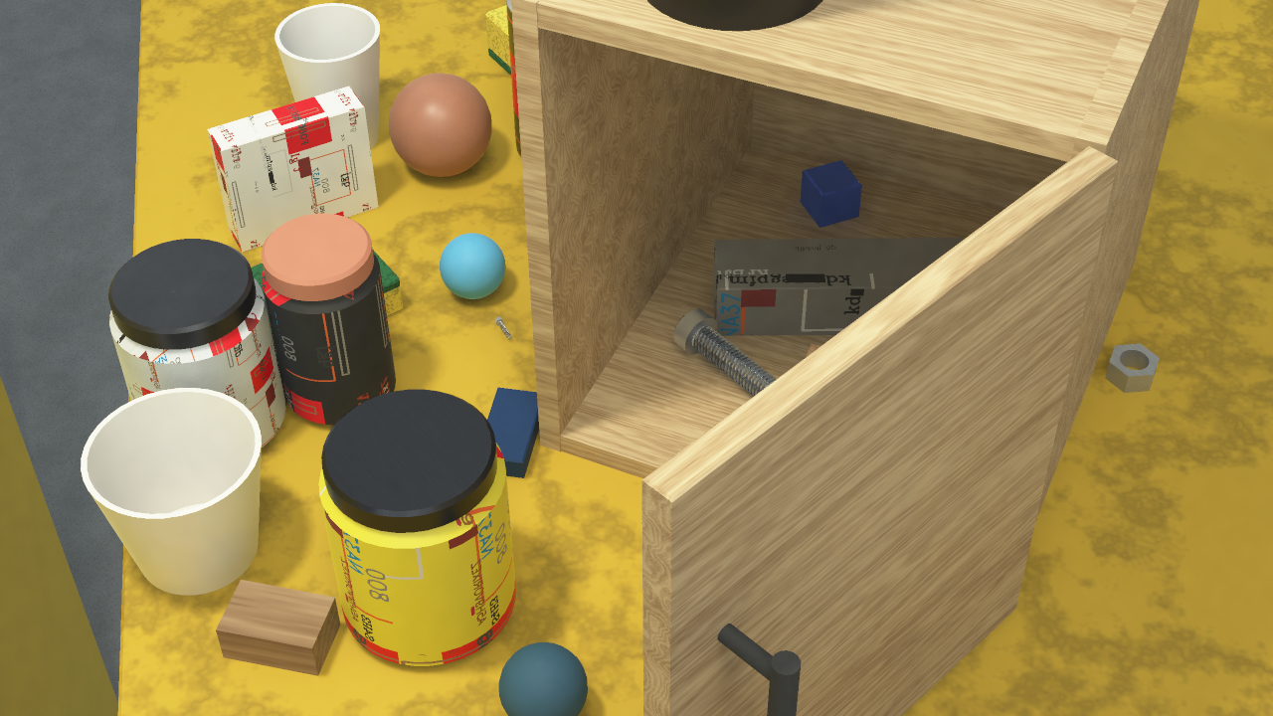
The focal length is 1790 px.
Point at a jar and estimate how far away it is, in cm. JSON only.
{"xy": [197, 327], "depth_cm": 92.1}
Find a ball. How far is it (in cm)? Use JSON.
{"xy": [543, 682], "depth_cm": 84.1}
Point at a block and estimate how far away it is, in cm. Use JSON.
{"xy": [515, 428], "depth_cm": 99.4}
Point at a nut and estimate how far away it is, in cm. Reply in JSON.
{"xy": [1135, 360], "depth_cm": 104.1}
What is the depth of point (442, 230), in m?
1.138
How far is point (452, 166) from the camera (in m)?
1.147
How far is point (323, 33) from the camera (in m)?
1.181
